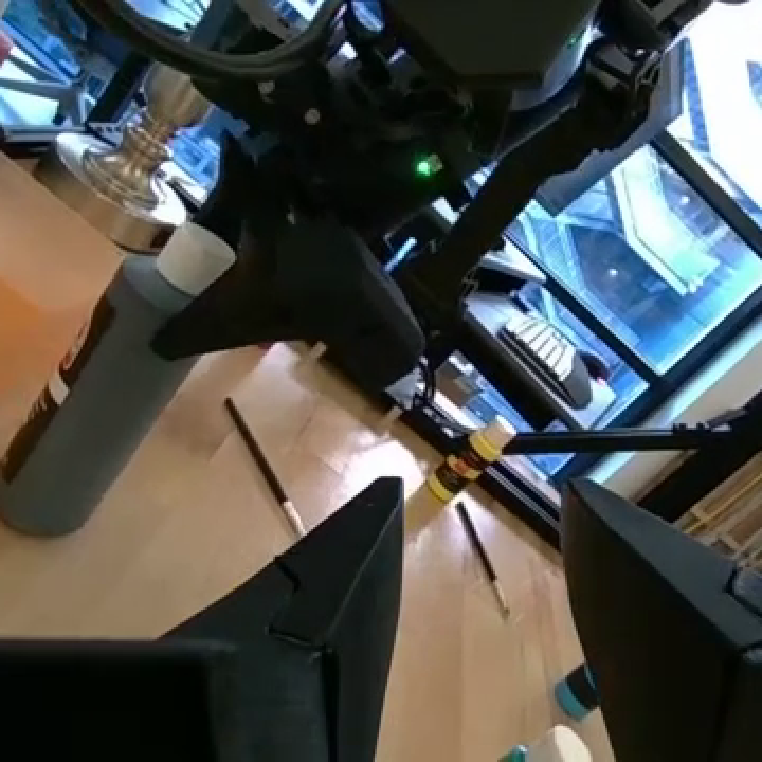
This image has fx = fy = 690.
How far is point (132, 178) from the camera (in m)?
0.608
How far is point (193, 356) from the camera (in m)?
0.310
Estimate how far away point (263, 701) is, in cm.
4.1
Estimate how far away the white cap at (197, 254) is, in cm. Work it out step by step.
Real span ~ 2.7 cm
Endpoints: (170, 282), (215, 237)
Span in the image = sqrt((215 - 170)**2 + (282 - 237)**2) = 64 px
Distance from the camera = focal length * real span / span in the image = 690 * 2.7 / 64 = 29.1 cm
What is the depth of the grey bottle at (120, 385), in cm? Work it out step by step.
Real span ~ 4.6 cm
Endpoints: (68, 353), (159, 410)
Span in the image = sqrt((159 - 68)**2 + (410 - 353)**2) = 107 px
Distance from the camera = focal length * real span / span in the image = 690 * 4.6 / 107 = 29.7 cm
